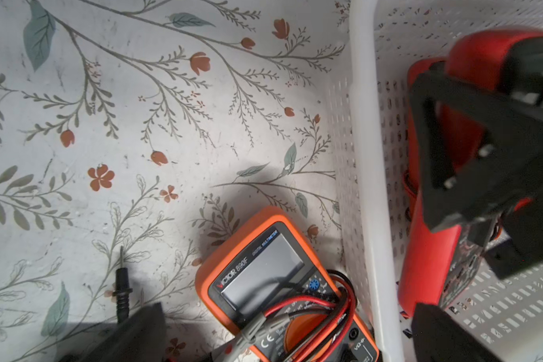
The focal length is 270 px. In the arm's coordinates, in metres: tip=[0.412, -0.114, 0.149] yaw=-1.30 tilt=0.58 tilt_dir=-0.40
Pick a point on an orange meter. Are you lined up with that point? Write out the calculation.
Orange meter: at (267, 272)
Spot straight below the gripper: (233, 243)
Error right in the picture ≈ 0.023 m
Error up in the picture ≈ -0.022 m
Picture right, in the arm's axes = (cos(yaw), sin(yaw)) = (cos(-1.30), sin(-1.30)) = (0.267, -0.964)
Picture up, in the arm's axes = (-sin(yaw), cos(yaw)) = (0.964, 0.267)
Move = error right * picture right + error up * picture up = 0.023 * (0.267, -0.964) + (-0.022) * (0.964, 0.267) = (-0.015, -0.028) m
Target = tip + move = (0.412, -0.114) + (-0.015, -0.028) = (0.397, -0.142) m
Distance to move = sqrt((-0.015)^2 + (-0.028)^2) = 0.032 m
Lined up (within 0.02 m)? 0.032 >= 0.02, so no
